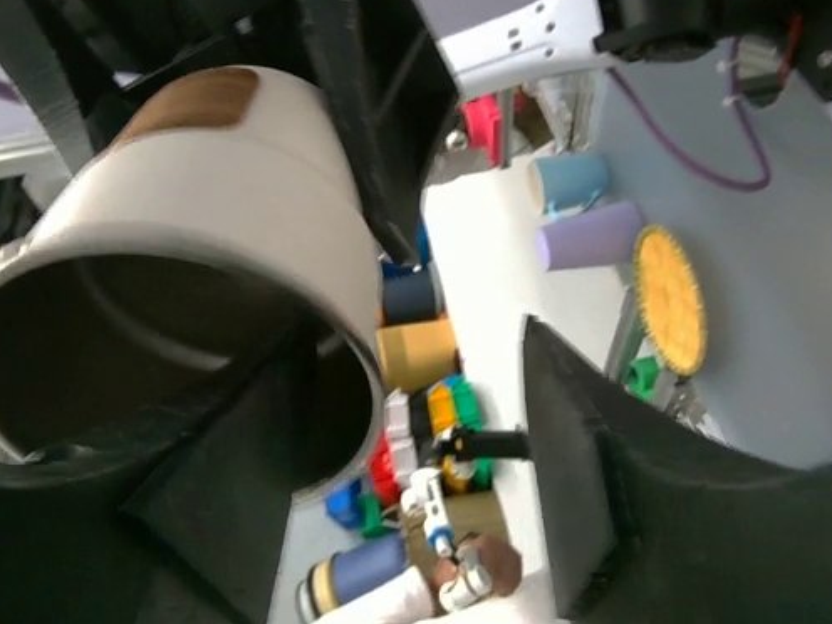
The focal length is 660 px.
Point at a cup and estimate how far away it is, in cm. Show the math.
Pixel: (598, 237)
Opposite edges: (539, 256), (644, 225)
Size in pixels = sqrt((644 - 539)^2 + (256 - 225)^2) = 109 px
Real size: about 14.4 cm
Depth = focal length * real size / size in pixels = 660 * 14.4 / 109 = 87.2 cm
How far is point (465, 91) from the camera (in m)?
0.541
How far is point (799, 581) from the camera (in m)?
0.041
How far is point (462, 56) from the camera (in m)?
0.524
